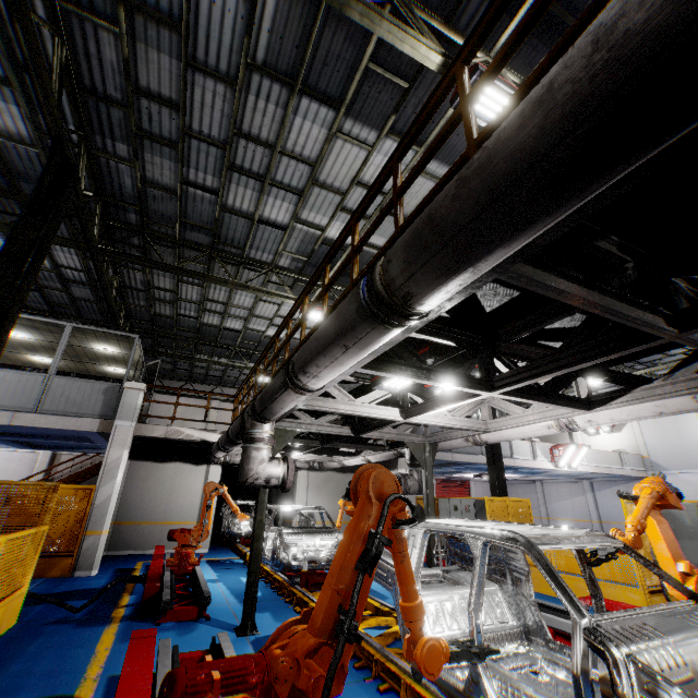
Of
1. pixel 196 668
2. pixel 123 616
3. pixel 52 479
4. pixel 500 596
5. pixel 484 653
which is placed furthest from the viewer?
pixel 52 479

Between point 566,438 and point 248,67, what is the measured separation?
31.0 meters

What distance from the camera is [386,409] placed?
241 inches

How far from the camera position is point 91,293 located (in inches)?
536

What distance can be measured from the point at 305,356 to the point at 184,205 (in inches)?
317

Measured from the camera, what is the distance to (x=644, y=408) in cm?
481

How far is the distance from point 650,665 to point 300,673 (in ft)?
7.20

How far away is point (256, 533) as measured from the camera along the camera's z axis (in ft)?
20.7

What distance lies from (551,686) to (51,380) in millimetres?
13617

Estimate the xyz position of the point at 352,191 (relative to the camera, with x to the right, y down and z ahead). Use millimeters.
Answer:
(96, -3955, 8758)

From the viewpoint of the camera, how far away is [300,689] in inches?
83.5

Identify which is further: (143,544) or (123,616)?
(143,544)

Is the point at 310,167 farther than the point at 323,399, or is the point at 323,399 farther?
the point at 310,167

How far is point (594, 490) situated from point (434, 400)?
27.0 m

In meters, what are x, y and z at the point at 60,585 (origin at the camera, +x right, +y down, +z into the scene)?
(-6.97, 5.71, 8.44)

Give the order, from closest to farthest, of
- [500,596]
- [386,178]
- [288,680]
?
[288,680], [386,178], [500,596]

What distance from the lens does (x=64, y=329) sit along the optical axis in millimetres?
11398

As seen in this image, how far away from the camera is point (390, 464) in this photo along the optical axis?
15922mm

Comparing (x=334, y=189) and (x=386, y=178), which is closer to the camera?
(x=386, y=178)

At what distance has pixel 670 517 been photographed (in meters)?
7.86

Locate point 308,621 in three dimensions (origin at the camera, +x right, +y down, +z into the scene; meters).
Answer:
(-0.28, 1.86, 2.39)

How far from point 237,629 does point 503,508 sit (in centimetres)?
874

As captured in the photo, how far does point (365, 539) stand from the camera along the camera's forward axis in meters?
2.36
